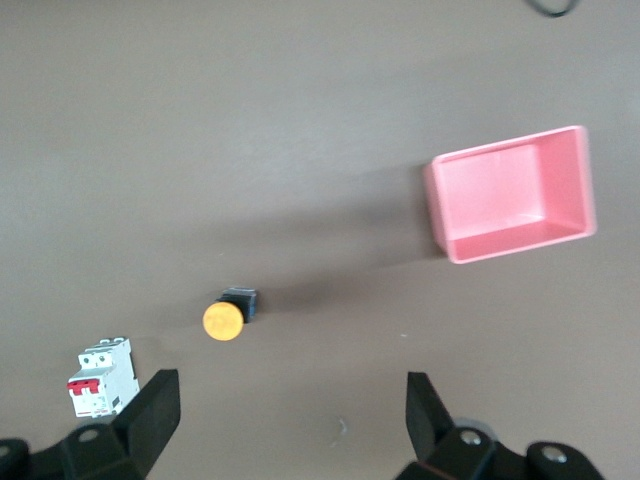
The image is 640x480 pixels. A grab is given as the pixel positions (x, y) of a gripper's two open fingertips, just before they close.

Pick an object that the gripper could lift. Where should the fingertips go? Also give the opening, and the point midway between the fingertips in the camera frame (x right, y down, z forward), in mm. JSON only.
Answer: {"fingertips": [[523, 214], [536, 259]], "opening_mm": 52, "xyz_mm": [221, -4, 409]}

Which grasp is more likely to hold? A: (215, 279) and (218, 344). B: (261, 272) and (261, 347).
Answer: A

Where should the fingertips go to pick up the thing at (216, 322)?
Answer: [[202, 312], [256, 312]]

